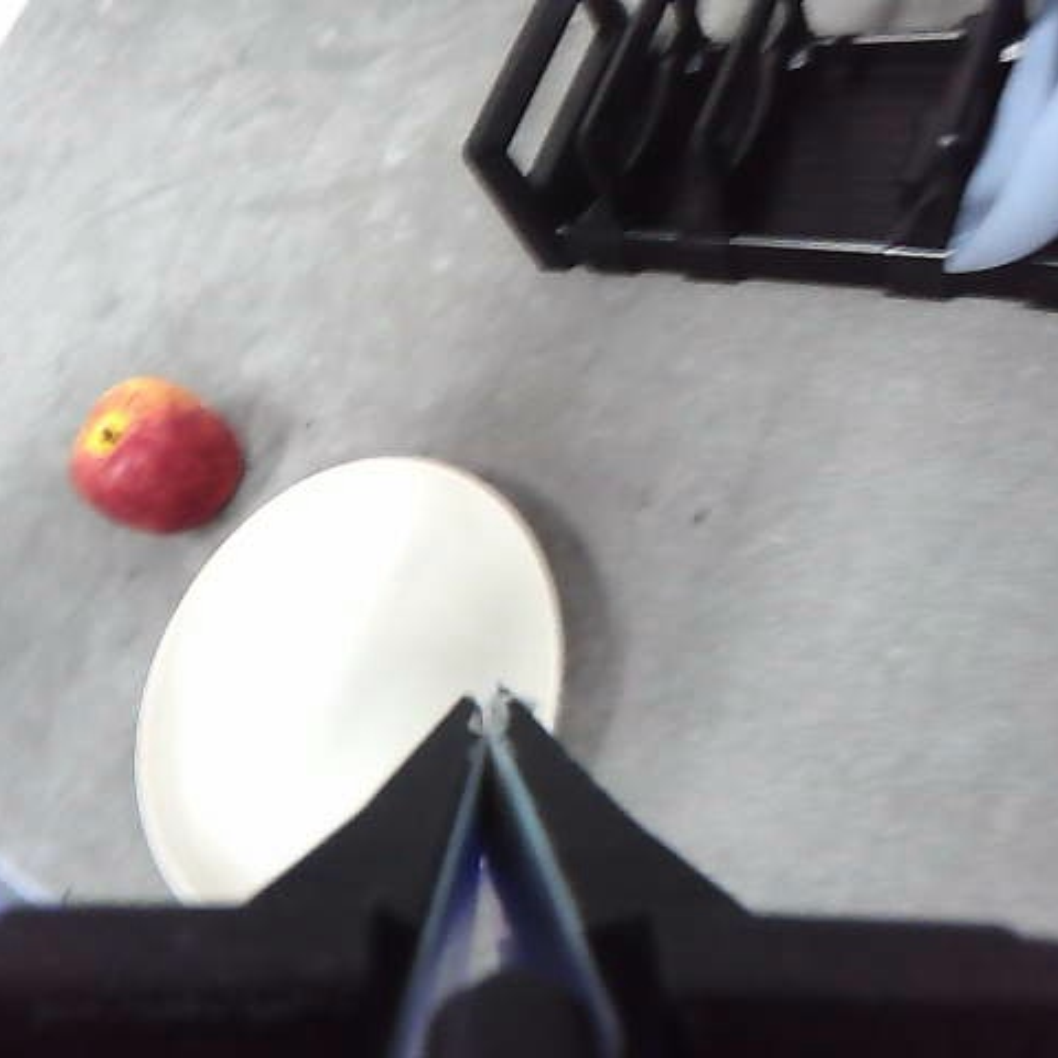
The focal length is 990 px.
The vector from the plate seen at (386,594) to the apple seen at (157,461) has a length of 126 mm.
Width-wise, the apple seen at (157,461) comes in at 74 mm.
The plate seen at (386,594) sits 436 mm from the camera.
